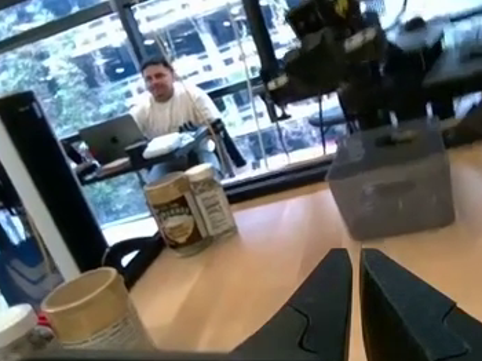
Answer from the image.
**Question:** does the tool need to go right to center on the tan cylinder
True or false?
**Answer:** False

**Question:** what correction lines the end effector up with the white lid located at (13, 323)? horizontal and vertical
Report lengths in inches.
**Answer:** Left by 9.1 in, then down by 6.1 in

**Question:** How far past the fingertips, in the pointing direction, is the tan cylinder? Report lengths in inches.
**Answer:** About 7.2 in

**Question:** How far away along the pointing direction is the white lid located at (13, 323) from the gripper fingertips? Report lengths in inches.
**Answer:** About 7.3 in

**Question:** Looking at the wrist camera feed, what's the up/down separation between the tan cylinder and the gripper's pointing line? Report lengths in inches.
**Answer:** Down by 5.5 in

